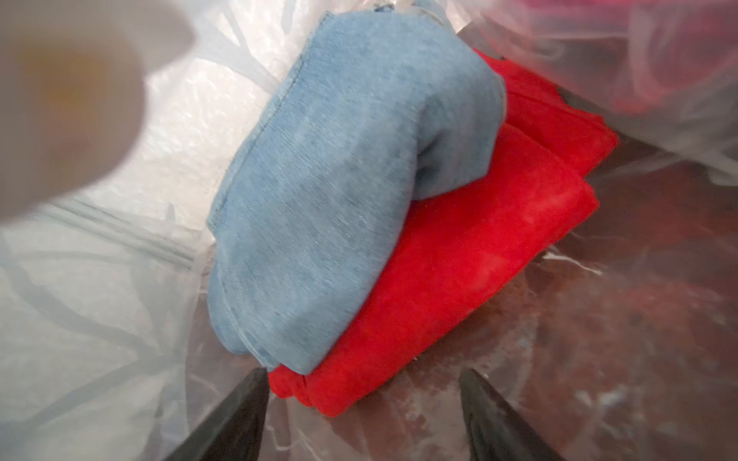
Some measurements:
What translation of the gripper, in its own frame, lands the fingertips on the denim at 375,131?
0.6 centimeters to the right; 7.2 centimeters up; 7.1 centimeters forward.

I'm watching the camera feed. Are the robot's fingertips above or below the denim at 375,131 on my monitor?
Below.

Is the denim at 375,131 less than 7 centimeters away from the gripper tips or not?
No.

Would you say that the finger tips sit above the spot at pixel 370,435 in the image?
Yes.

